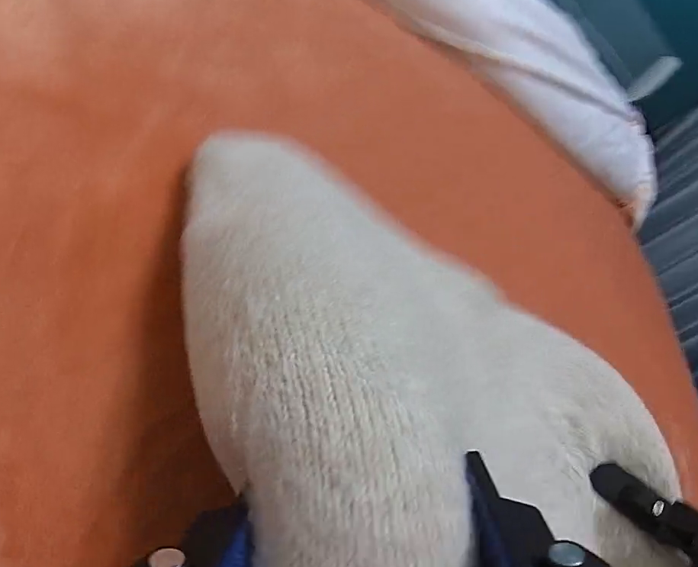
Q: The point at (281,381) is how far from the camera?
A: Approximately 11.9 cm.
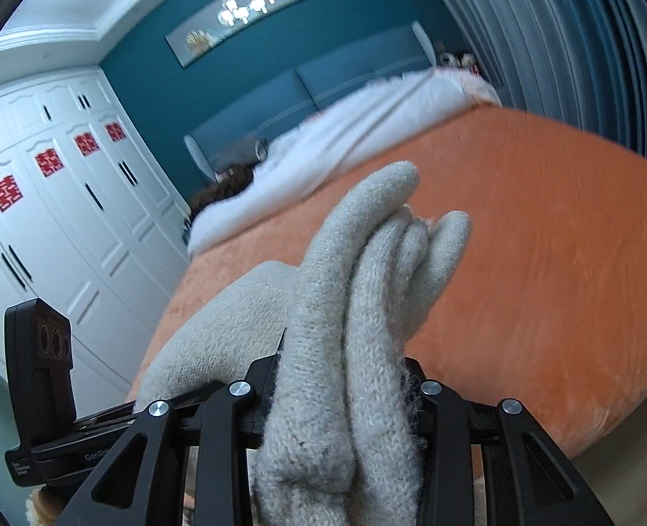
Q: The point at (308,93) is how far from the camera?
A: Approximately 162.5 cm.
